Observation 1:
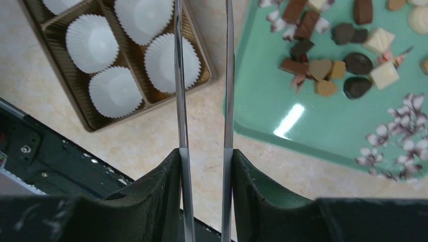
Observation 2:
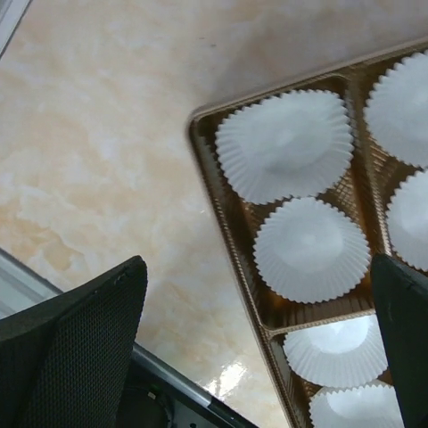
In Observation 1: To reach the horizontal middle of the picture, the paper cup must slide right.
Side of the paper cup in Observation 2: right.
